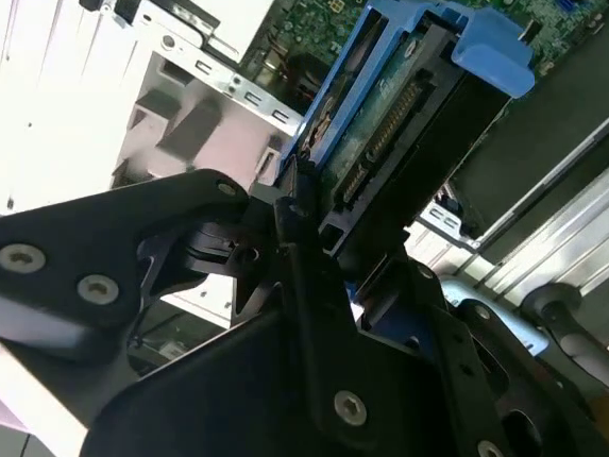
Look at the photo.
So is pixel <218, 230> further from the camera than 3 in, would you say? yes
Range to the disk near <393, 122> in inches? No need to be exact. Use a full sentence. In camera coordinates, the disk near <393, 122> has a depth of 5 in.
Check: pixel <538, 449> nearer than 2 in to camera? no
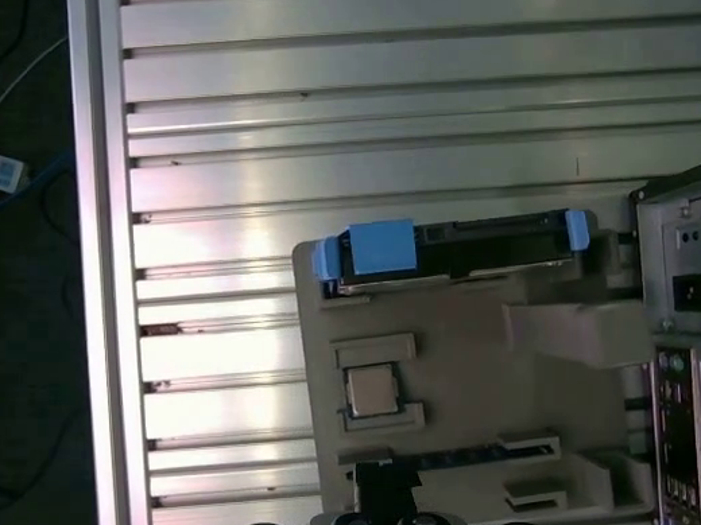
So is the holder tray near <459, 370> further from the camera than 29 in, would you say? no
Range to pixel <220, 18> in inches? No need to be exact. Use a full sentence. In camera coordinates, pixel <220, 18> has a depth of 15 in.
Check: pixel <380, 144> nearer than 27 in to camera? yes
